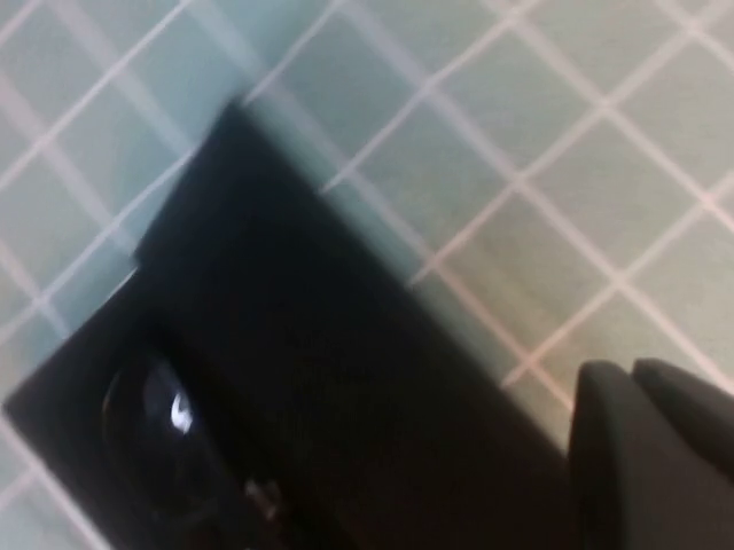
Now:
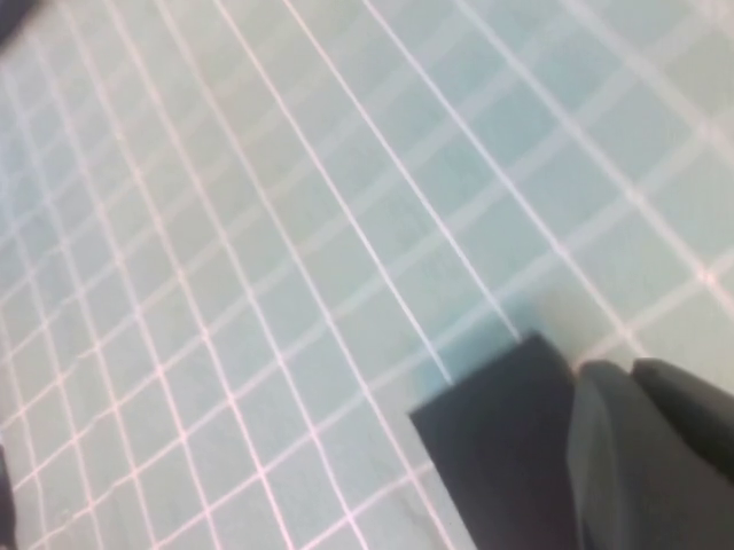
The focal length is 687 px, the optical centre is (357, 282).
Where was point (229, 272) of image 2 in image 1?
out of view
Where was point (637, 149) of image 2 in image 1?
[249, 28]
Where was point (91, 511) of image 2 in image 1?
out of view
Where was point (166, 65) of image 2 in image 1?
out of view
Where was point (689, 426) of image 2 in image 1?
on the gripper
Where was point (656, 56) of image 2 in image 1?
out of view
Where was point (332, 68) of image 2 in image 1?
out of view
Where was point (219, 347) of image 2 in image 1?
out of view
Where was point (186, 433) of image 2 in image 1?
out of view
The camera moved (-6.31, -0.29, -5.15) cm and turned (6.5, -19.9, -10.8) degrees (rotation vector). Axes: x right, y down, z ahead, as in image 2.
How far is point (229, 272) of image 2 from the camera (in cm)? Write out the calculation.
Same point in image 1: out of view, so can't triangulate
Depth ≈ 44.2 cm
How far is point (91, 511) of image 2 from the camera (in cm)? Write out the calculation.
Same point in image 1: out of view, so can't triangulate
Depth ≈ 43.4 cm
